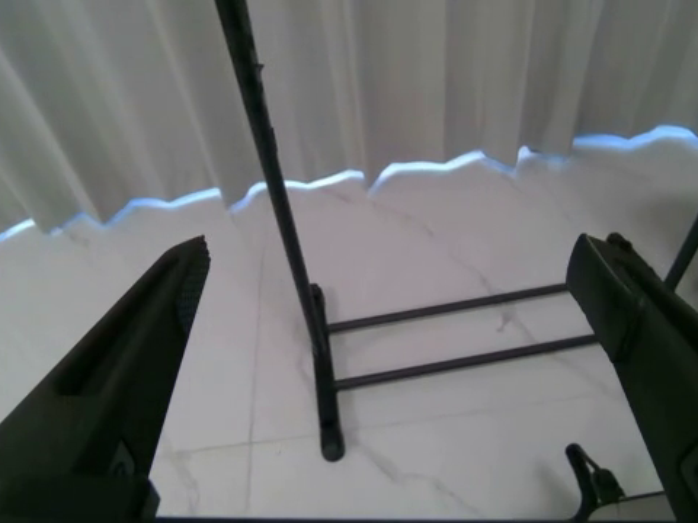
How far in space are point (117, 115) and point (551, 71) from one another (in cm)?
115.7

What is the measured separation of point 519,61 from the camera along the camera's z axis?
1.195m

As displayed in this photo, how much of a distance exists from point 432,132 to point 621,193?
0.540 metres

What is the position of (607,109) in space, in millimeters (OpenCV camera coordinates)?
(752, -443, 1357)

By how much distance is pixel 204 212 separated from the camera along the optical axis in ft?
4.530

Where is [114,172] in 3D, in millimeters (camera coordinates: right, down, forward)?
(-676, -258, 1355)

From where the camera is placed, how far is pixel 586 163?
1384mm

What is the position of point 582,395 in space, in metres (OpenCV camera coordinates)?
(0.421, 0.242, 0.839)

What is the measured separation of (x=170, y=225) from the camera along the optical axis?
1354 mm

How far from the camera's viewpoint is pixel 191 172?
136.6 cm

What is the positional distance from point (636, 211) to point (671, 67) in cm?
44.0

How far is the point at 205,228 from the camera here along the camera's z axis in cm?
130.6

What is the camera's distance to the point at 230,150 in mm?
1312

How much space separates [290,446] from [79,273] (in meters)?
0.787

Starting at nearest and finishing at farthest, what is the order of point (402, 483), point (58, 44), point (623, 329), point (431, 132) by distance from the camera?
point (623, 329), point (402, 483), point (58, 44), point (431, 132)

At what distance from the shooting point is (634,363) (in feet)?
0.553

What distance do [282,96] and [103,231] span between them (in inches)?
25.51

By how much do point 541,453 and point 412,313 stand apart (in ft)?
1.209

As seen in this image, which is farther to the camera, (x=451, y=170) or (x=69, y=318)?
(x=451, y=170)

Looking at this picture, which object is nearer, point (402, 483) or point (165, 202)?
point (402, 483)

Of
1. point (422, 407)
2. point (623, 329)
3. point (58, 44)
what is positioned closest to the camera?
point (623, 329)

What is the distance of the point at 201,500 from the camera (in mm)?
765

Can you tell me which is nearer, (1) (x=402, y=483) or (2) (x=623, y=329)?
(2) (x=623, y=329)
